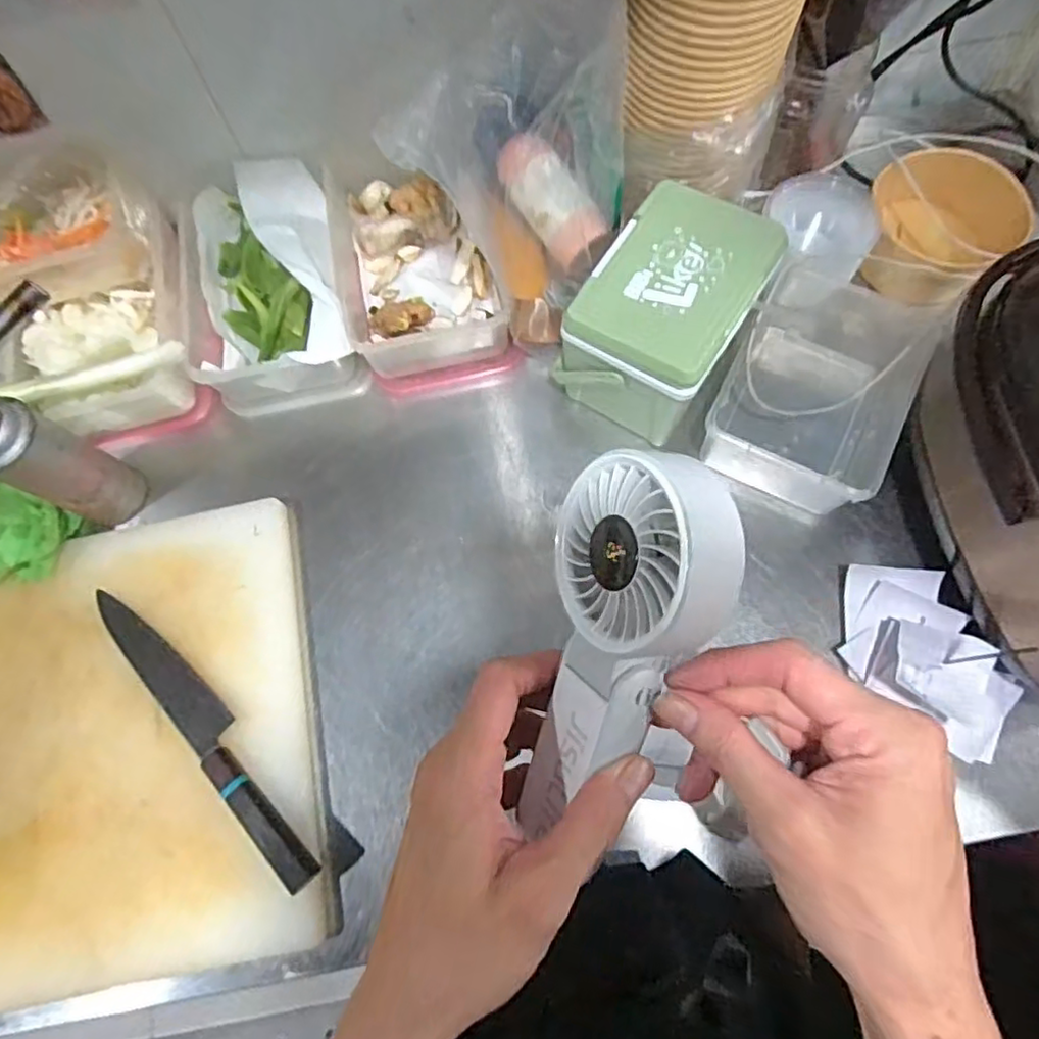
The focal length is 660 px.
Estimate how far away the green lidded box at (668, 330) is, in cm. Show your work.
Endpoints: (721, 199), (609, 420)
Real size ≈ 23.3 cm
Size in the image = √((721 − 609)² + (420 − 199)²) = 248 px
Depth = focal length × real size / size in the image = 660 × 23.3 / 248 = 62.0 cm
